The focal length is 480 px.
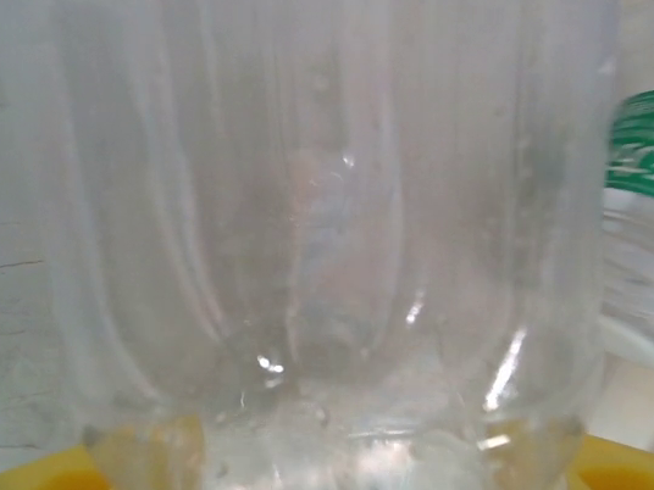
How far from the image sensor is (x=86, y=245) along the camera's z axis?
11.2 centimetres

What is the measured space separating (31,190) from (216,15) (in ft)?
0.196

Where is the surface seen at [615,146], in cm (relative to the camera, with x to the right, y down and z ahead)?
(6.9, -2.4, 11.3)

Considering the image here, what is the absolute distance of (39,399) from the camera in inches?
4.36

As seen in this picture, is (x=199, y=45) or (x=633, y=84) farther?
(x=633, y=84)

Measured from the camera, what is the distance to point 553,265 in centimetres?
13.9

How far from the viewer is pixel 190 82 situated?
0.384 ft

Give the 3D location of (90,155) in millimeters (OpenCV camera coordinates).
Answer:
(-54, -21, 112)

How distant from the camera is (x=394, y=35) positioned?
0.128 m

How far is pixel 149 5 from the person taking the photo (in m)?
0.115

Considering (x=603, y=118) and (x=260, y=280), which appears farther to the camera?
(x=603, y=118)

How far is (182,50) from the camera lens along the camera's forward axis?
11.7 cm

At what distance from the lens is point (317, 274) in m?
0.122

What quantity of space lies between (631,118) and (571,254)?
0.043 m

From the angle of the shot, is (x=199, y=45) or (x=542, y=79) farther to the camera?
(x=542, y=79)

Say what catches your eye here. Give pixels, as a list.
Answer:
- clear bottle (326,210)

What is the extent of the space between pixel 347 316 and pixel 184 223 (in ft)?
0.152

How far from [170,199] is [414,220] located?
0.062 metres
